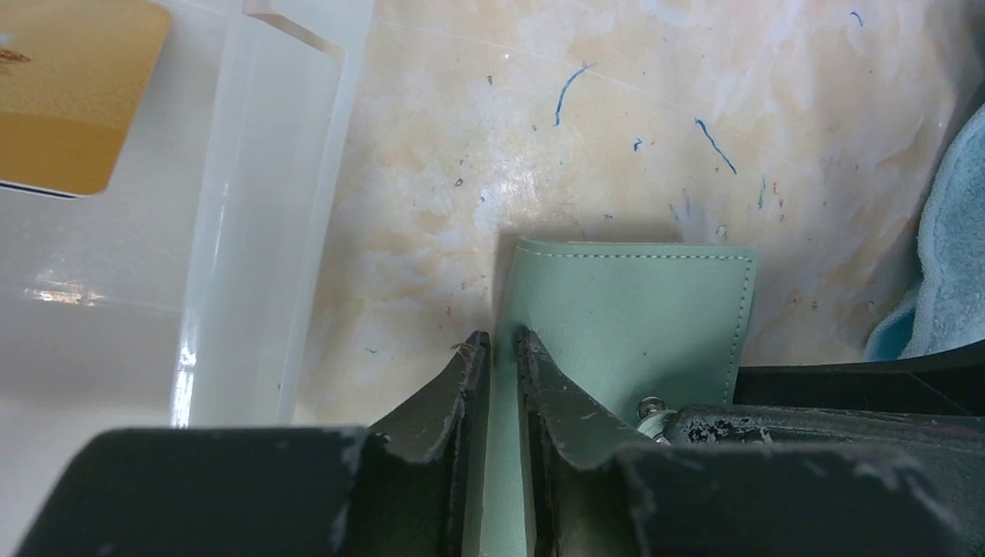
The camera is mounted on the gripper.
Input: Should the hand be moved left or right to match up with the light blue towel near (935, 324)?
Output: right
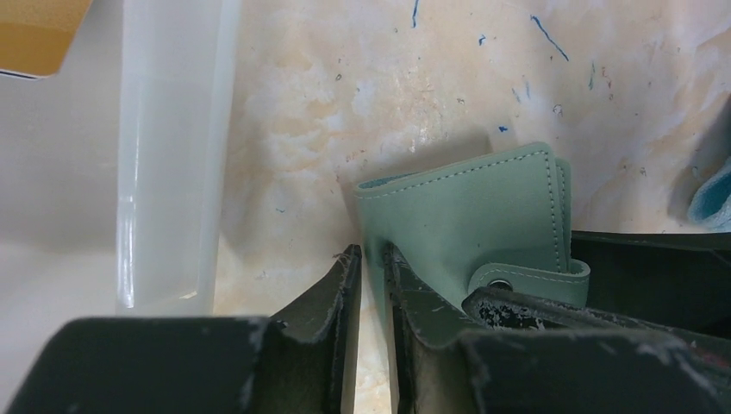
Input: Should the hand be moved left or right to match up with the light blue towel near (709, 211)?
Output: right
